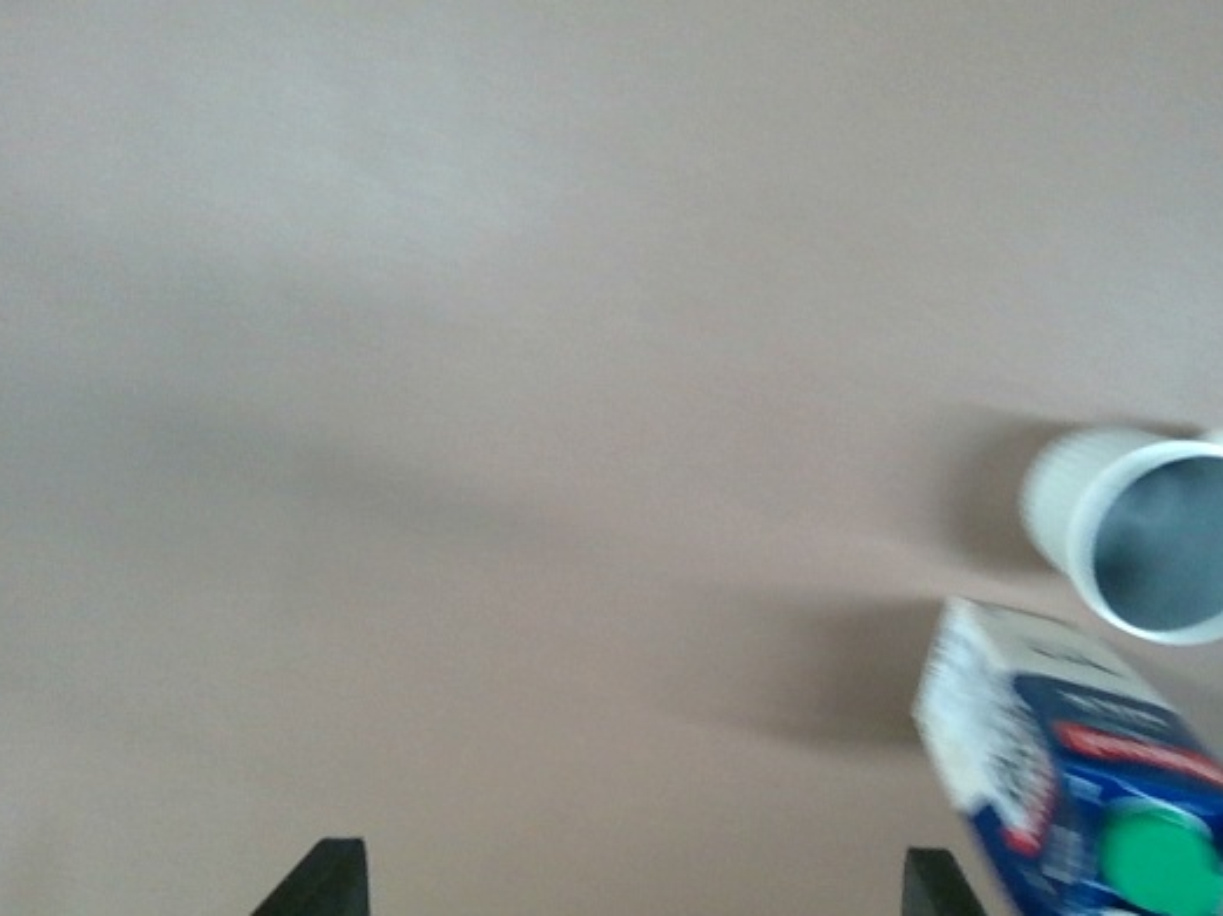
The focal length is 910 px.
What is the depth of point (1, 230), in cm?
48.5
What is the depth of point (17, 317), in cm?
49.5
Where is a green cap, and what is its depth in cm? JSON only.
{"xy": [1158, 853], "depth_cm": 28.9}
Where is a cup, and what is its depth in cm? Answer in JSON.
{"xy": [1172, 532], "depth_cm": 45.1}
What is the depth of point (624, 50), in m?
0.433
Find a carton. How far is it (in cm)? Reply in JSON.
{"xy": [1111, 823], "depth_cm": 29.4}
